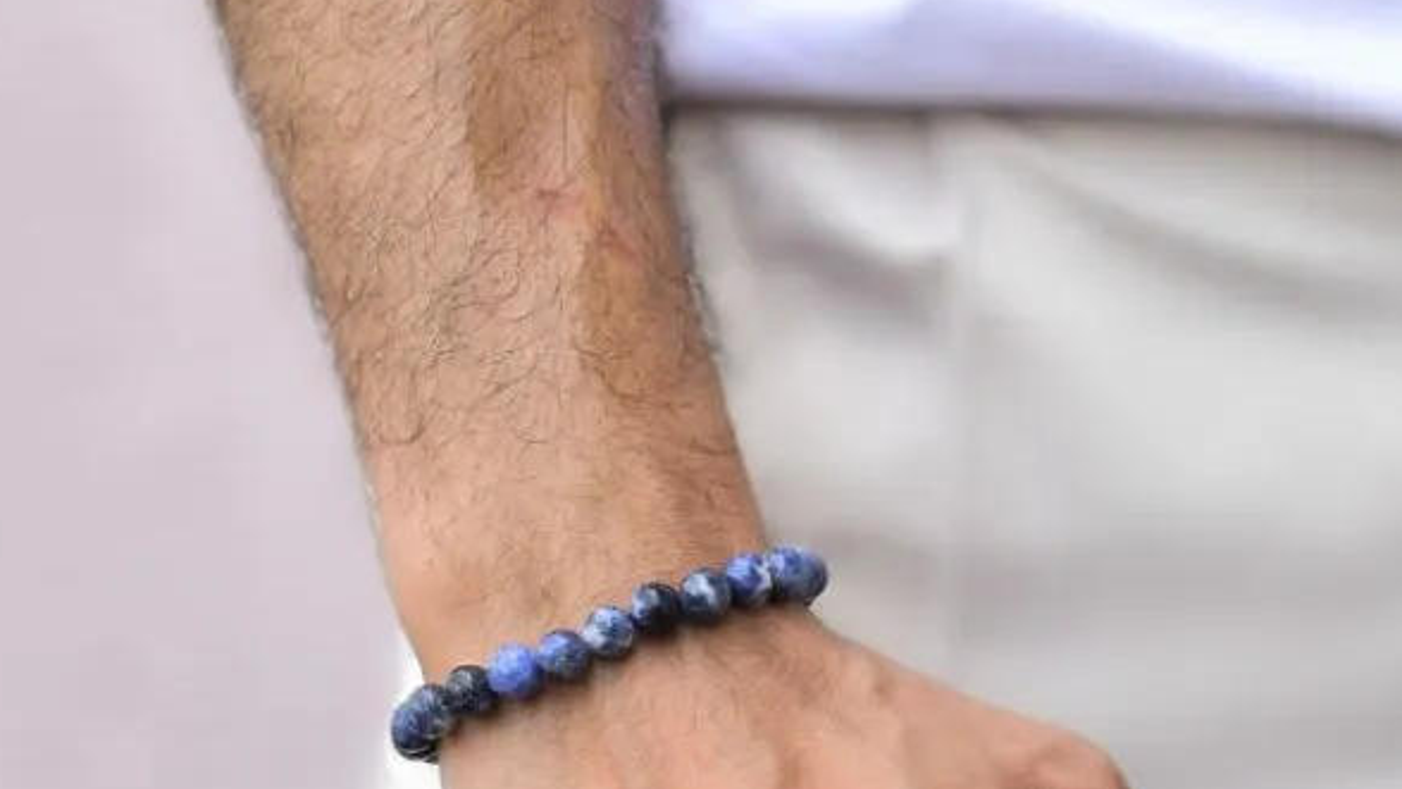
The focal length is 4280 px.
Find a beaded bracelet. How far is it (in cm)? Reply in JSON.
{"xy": [602, 640], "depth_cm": 62.5}
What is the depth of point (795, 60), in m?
0.70
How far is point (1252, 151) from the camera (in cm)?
69.8
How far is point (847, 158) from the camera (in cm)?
71.2
